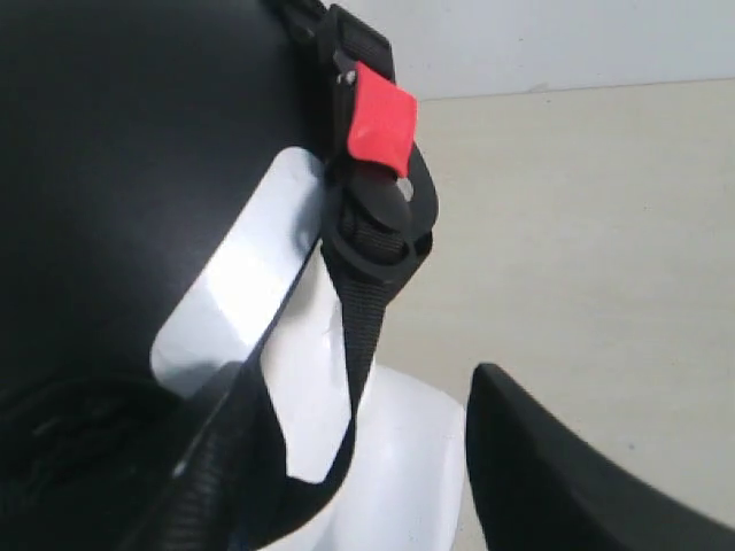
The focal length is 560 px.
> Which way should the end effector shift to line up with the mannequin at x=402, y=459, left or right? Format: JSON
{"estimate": "right"}
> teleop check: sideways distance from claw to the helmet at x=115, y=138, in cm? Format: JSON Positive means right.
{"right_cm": -5.3}
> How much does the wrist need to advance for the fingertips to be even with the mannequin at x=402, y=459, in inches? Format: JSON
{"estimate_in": 7.8}
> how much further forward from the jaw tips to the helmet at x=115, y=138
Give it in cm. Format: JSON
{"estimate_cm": 2.3}
